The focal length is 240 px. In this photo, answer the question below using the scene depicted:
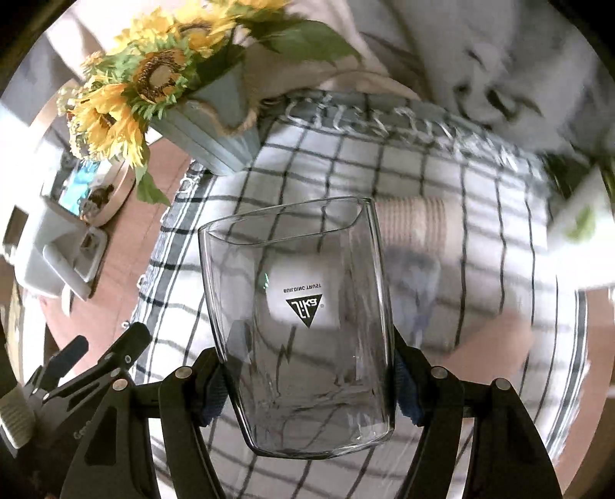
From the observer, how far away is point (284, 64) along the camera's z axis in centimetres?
24.6

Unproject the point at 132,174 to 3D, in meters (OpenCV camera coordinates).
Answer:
(-0.379, -0.191, 0.373)

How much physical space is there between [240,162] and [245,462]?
0.400m

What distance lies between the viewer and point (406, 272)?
0.585 ft

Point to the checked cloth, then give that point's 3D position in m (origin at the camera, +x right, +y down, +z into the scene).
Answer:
(481, 215), at (0.224, -0.063, 0.247)

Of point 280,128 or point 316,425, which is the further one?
point 280,128

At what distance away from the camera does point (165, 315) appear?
0.883ft

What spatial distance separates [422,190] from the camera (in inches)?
10.62

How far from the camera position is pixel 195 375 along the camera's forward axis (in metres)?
0.075

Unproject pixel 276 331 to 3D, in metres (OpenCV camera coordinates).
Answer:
(-0.013, 0.026, 0.088)

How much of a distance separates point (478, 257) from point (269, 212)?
259 millimetres

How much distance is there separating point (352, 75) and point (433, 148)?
0.554 ft

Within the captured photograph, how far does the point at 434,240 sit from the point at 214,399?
7.95 inches

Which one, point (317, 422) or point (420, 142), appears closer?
point (317, 422)

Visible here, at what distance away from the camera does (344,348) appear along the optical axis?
0.087 meters

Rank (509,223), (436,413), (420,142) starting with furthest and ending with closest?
(420,142)
(509,223)
(436,413)

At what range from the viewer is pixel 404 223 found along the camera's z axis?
0.659ft

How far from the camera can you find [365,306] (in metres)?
0.091
